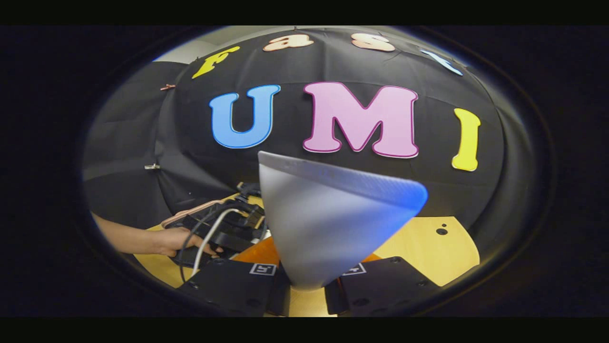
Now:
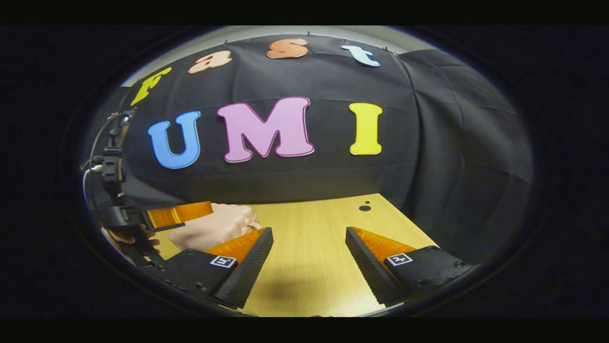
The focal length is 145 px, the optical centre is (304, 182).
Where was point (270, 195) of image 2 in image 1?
hidden
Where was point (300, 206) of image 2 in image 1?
hidden
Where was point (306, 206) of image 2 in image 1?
hidden
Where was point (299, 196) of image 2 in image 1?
hidden
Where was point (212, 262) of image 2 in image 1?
on the gripper
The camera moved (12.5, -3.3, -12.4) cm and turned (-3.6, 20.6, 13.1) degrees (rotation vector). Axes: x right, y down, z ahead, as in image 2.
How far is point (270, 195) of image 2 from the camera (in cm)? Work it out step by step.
In image 1: hidden, so can't triangulate
Depth by eye ≈ 67.7 cm
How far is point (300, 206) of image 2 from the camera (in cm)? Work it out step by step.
In image 1: hidden, so can't triangulate
Depth by eye ≈ 69.7 cm
